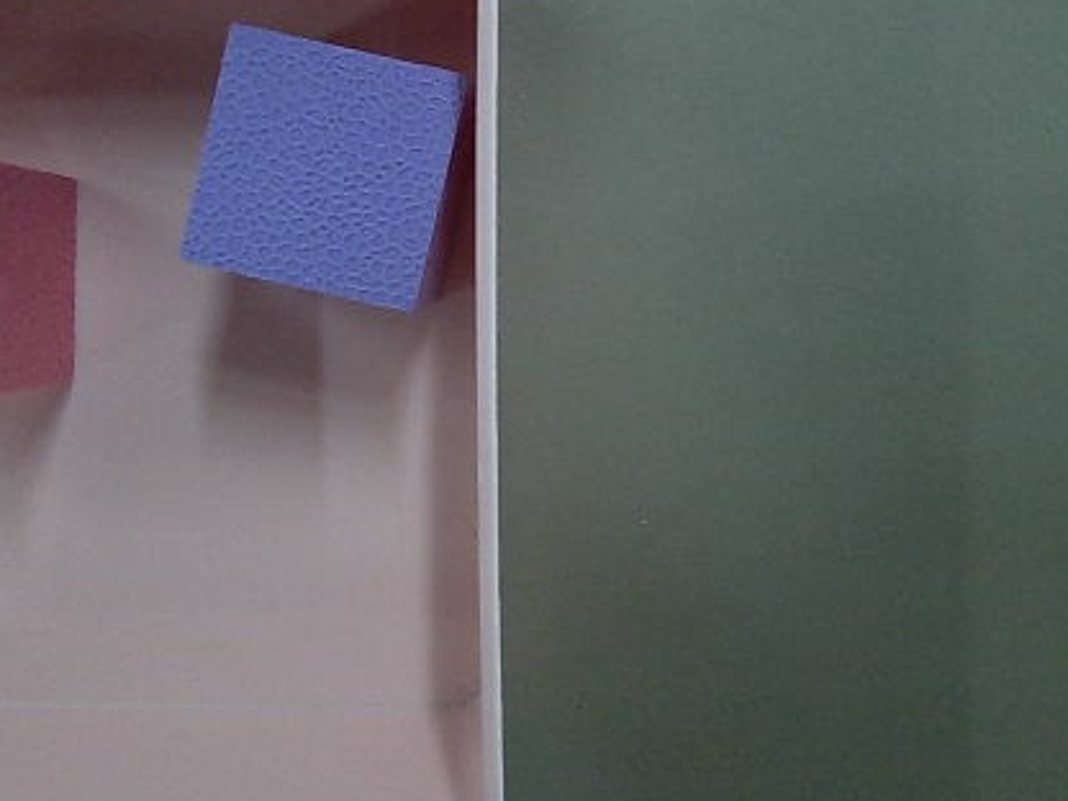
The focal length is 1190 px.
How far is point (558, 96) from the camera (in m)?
0.356
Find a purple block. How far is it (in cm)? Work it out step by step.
Location: (329, 139)
Opposite edges: (207, 142), (445, 194)
Size in the image = sqrt((445 - 207)^2 + (194 - 142)^2) = 244 px
Physical size: about 6.1 cm
Depth = focal length * physical size / size in the image = 1190 * 6.1 / 244 = 29.8 cm
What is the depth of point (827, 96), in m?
0.354
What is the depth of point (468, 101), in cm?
30.4
